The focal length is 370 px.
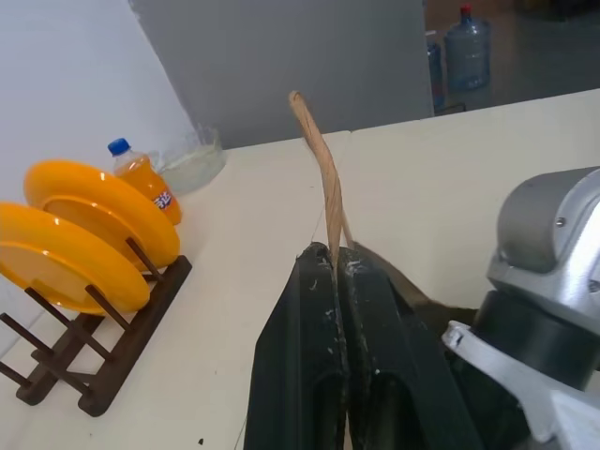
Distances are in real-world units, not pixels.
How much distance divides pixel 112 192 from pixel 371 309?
15.18 inches

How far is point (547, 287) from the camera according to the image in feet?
0.537

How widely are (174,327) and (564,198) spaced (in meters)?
0.398

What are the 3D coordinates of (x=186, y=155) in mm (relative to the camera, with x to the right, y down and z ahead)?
(-240, -151, 790)

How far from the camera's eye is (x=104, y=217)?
407 mm

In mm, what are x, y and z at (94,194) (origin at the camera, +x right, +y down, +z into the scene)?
(-215, -33, 387)

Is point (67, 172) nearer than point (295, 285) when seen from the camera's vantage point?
No

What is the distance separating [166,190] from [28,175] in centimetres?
21.1

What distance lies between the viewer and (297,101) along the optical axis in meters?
0.119

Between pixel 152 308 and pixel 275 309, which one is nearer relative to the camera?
pixel 275 309

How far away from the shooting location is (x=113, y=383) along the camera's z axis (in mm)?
376

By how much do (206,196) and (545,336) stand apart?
1.909 feet

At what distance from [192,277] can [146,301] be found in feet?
0.280

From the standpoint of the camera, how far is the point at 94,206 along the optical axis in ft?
1.298

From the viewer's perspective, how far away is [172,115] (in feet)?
2.730

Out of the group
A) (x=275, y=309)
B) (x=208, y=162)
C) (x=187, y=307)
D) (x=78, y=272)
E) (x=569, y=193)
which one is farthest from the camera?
(x=208, y=162)

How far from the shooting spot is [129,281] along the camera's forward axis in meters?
0.382

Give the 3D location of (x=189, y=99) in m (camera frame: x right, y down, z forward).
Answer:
(-0.251, -0.290, 0.851)

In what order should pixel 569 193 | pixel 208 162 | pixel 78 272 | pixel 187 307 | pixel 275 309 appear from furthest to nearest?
pixel 208 162
pixel 187 307
pixel 78 272
pixel 569 193
pixel 275 309

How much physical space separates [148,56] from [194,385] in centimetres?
70.0

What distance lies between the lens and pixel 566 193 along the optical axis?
160 mm

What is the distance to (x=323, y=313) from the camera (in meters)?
0.066

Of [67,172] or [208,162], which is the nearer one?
[67,172]
